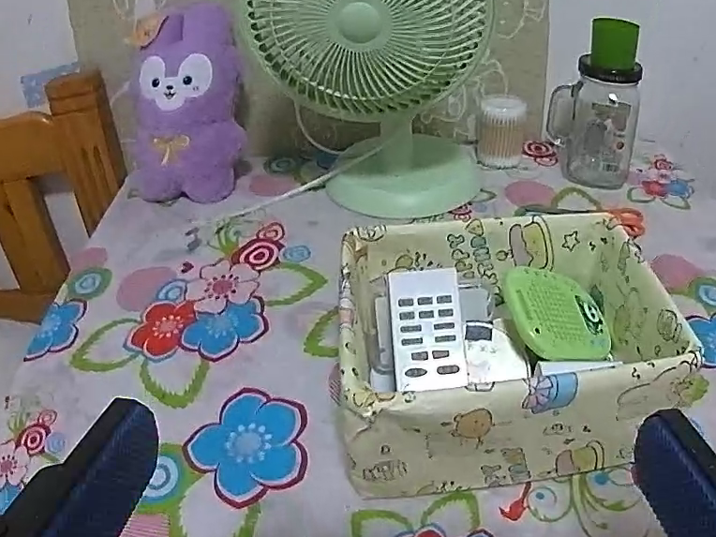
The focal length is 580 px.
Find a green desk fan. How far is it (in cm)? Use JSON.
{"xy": [367, 6], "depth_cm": 42.4}
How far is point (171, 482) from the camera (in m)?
0.328
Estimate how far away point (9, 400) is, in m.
0.377
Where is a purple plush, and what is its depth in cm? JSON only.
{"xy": [186, 73], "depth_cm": 58.0}
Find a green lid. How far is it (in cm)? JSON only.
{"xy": [612, 39], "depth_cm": 54.2}
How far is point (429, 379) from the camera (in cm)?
33.6
